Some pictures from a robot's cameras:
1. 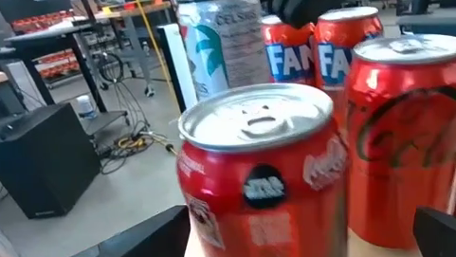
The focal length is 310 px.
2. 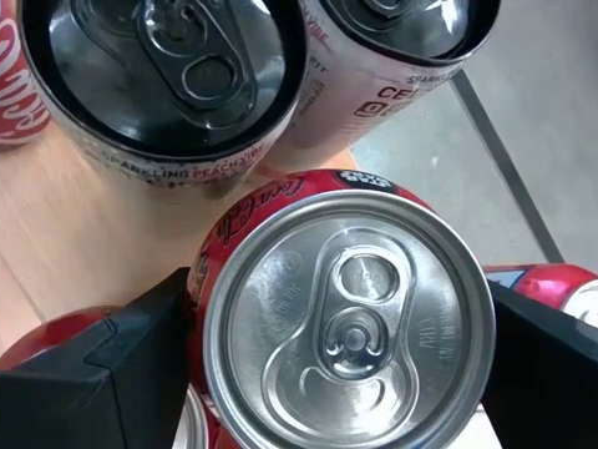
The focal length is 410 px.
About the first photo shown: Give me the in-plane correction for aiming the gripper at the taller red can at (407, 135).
right 0.05 metres, then up 0.02 metres
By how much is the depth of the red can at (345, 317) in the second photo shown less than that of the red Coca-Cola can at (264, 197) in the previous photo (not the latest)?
0.02 metres
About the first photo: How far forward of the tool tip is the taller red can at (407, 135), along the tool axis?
approximately 0.05 metres
